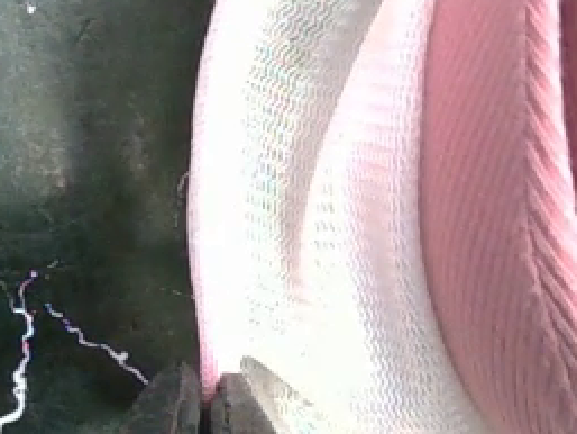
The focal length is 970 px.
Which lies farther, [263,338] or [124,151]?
[124,151]

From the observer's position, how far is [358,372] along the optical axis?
0.480ft

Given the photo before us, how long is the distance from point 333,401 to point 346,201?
3.1 centimetres

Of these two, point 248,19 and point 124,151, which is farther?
point 124,151

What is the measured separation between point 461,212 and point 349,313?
24mm

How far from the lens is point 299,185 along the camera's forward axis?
0.145 m

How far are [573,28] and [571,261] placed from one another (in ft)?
0.100

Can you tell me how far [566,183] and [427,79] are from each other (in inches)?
1.20

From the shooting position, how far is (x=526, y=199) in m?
0.119

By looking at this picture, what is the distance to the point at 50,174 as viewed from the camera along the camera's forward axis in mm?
169

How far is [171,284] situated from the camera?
7.21 inches

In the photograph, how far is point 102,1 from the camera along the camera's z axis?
0.544 ft

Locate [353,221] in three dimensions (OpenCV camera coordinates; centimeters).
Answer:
(0.9, 0.1, 14.3)

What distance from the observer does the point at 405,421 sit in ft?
0.488

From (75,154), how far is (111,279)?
2.5 centimetres

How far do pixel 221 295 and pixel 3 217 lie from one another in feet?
0.162

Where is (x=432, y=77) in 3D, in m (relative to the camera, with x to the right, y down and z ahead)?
(0.020, -0.019, 0.138)

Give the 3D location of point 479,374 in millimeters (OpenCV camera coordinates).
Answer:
(26, 21, 133)

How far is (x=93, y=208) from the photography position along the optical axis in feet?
0.569

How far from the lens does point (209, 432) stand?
124 millimetres
